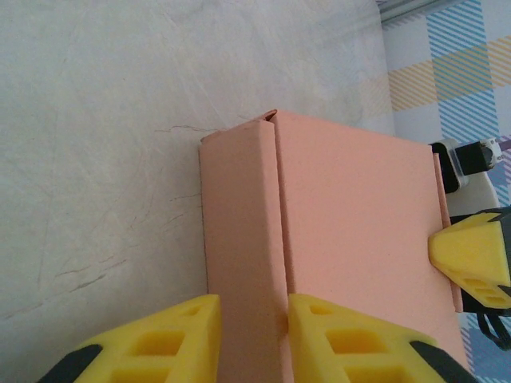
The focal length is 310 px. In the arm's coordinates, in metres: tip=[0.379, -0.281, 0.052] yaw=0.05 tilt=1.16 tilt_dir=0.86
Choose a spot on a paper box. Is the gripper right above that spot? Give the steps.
Paper box: pixel (359, 223)
Where the gripper would land: (176, 306)
Offset right in the picture ≈ 0.055 m
Offset up in the picture ≈ 0.032 m
Picture right, in the arm's axes = (cos(yaw), sin(yaw)) = (cos(0.05), sin(0.05)) = (0.999, 0.050)
Picture up, in the arm's axes = (-sin(yaw), cos(yaw)) = (-0.050, 0.999)
Move = offset right × picture right + offset up × picture up = 0.055 × (0.999, 0.050) + 0.032 × (-0.050, 0.999) = (0.053, 0.035) m
New position = tip + move = (0.379, -0.281) + (0.053, 0.035) = (0.432, -0.246) m
Distance to move = √(0.053² + 0.035²) = 0.064 m
Lined up (within 0.02 m)? 0.064 ≥ 0.02, so no
